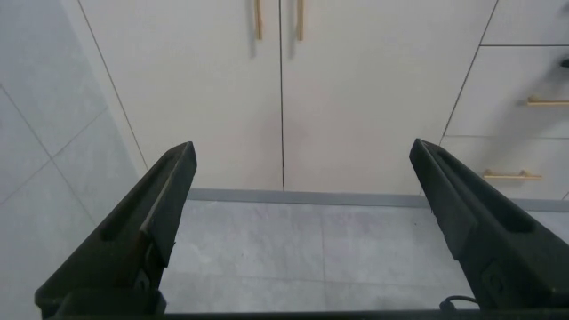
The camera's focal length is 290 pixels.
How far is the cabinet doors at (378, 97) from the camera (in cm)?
71.2
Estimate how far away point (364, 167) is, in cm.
85.9
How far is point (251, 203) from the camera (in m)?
1.04
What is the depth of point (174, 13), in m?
0.60
